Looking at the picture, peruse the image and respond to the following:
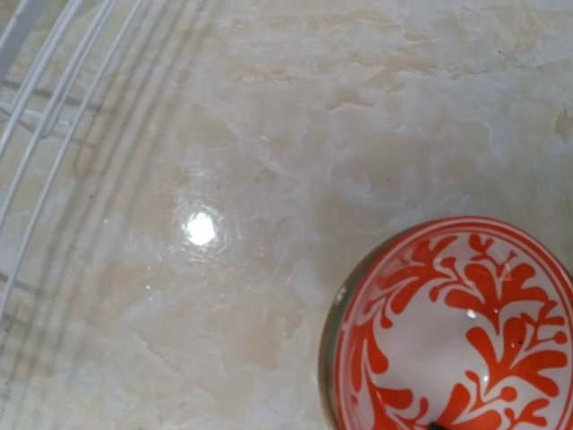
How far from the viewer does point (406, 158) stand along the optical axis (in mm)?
252

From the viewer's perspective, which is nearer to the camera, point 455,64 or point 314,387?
point 314,387

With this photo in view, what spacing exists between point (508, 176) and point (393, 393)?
0.470 feet

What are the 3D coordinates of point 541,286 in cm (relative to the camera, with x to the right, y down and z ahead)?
(11.1, 3.0, 17.8)

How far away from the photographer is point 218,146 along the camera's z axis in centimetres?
25.5

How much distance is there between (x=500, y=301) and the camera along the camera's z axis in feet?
0.637

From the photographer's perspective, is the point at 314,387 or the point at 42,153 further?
the point at 42,153

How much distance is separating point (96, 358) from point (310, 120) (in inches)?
7.00

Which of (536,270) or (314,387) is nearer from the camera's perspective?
(536,270)

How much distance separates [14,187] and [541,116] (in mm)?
313

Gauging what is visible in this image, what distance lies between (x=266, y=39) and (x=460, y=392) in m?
0.223

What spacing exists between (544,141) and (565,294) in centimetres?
11.9

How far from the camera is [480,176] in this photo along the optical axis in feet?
0.818

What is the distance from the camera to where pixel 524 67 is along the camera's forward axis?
264mm

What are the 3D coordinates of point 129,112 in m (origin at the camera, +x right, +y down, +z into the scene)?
(-0.091, -0.061, 0.260)

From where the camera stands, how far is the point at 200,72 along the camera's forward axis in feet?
0.868

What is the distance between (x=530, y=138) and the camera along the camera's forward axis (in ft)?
0.833

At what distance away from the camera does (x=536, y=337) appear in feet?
0.605

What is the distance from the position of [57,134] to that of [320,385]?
20.9cm

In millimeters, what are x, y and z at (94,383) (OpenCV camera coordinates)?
(-102, 91, 228)

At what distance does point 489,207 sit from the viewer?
0.245 meters

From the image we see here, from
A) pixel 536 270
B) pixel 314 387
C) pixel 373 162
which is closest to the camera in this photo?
pixel 536 270

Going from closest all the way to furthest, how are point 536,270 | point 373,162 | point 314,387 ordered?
point 536,270 < point 314,387 < point 373,162
